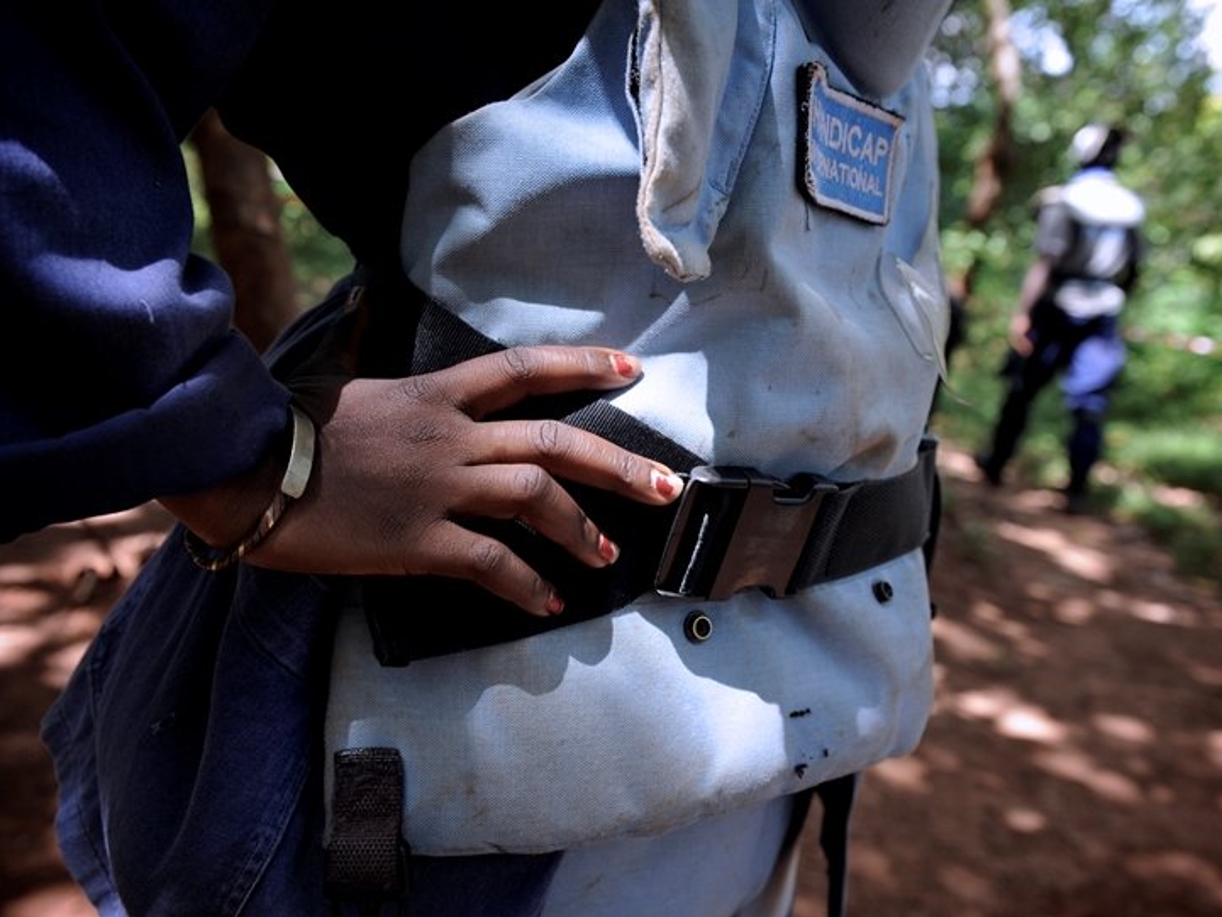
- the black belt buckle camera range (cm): 42.5
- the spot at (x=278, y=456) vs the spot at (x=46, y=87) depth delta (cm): 6.6
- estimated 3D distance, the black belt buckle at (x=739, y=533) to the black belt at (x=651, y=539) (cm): 3.5
